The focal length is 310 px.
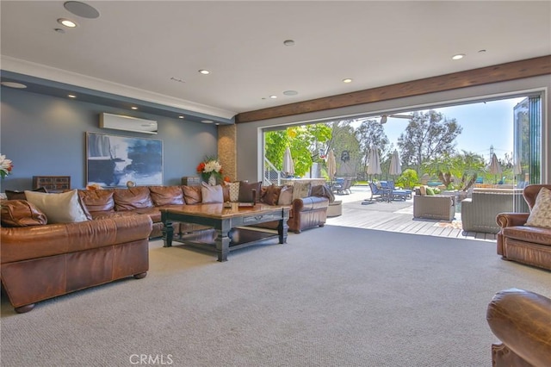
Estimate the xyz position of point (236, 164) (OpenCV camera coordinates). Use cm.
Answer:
(-104, -52, 812)

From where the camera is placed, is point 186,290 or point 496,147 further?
point 496,147

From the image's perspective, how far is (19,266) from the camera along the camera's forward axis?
2355 mm

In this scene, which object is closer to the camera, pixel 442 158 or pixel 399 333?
pixel 399 333

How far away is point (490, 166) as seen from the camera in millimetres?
7270

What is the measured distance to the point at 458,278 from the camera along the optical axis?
314 cm

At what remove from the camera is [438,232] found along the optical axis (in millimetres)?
5746

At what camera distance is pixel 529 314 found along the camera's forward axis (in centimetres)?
105

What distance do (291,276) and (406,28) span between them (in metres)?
2.98

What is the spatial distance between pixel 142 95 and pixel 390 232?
5.40 m

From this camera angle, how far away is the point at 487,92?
4.71 m

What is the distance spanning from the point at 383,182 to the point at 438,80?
6615mm

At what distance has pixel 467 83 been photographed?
4.80 meters

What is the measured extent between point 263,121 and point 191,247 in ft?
13.2

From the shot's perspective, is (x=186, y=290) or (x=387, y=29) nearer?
(x=186, y=290)

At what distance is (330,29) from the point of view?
3.40m

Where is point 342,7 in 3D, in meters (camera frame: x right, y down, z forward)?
(0.64, -1.70, 2.94)

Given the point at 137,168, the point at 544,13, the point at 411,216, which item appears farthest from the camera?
the point at 411,216

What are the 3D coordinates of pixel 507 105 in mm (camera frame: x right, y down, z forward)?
(3994, -1341, 5258)

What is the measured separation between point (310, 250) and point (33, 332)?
3.12m

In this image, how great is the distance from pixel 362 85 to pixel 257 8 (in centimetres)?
321

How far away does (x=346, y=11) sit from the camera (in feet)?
9.92

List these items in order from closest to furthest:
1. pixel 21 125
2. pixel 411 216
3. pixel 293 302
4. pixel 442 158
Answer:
pixel 293 302 → pixel 21 125 → pixel 411 216 → pixel 442 158
